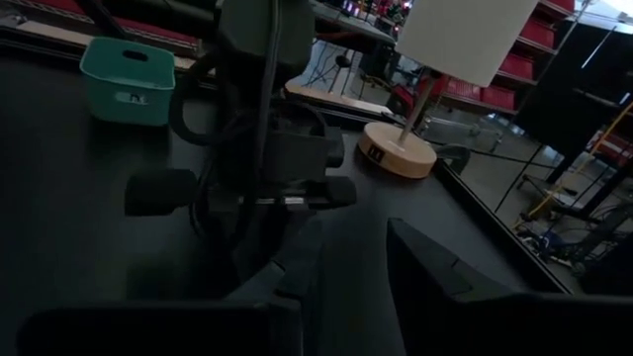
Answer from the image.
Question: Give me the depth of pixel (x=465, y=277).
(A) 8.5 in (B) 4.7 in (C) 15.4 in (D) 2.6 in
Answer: D

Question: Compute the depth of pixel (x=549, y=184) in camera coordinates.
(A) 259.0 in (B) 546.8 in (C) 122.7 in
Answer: C

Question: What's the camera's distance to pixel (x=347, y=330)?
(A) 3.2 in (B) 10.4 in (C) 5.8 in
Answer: B

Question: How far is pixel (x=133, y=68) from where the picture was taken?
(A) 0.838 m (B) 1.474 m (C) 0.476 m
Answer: C

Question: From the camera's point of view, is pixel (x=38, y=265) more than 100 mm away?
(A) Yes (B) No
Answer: A

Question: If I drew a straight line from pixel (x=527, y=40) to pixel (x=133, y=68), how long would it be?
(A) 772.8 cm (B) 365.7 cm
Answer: B

